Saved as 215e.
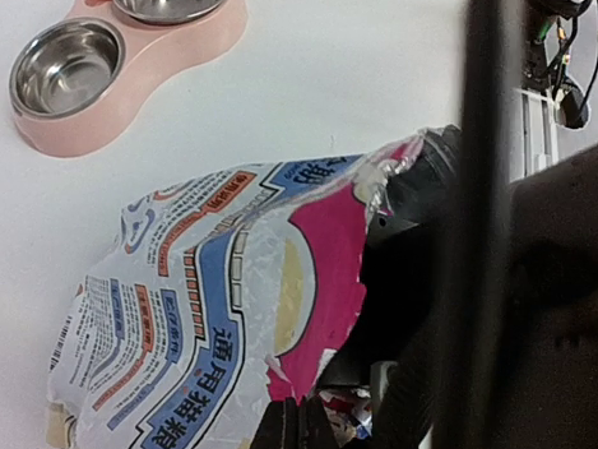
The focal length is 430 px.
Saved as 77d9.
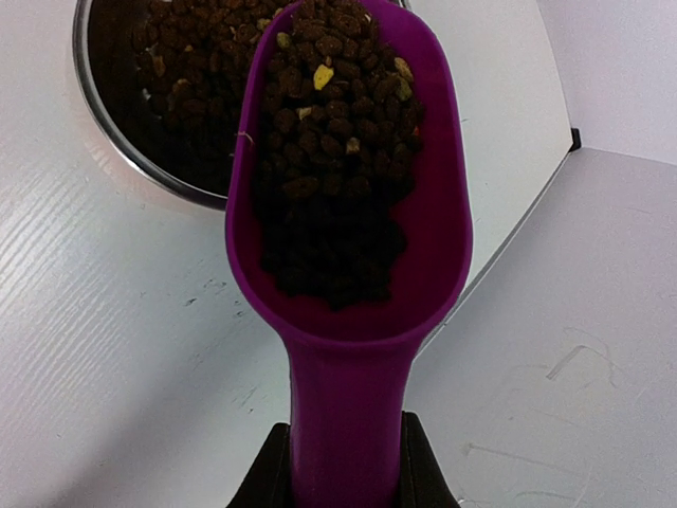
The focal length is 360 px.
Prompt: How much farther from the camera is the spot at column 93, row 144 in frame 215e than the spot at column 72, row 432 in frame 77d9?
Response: 23.6cm

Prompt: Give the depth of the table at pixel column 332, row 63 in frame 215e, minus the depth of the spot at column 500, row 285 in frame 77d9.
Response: 13.3cm

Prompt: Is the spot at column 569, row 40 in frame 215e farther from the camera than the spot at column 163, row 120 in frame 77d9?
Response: yes

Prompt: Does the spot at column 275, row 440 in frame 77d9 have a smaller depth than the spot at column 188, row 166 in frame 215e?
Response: yes

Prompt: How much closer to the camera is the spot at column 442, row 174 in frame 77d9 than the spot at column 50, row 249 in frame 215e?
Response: 27.8cm

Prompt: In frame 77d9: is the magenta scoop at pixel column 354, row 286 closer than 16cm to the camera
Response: yes

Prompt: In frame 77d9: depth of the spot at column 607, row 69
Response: about 29.8cm

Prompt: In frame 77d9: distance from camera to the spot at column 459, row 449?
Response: about 25.4cm

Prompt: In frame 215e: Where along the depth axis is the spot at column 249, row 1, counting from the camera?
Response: about 48.9cm

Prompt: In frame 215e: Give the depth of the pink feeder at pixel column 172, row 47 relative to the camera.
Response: about 41.7cm

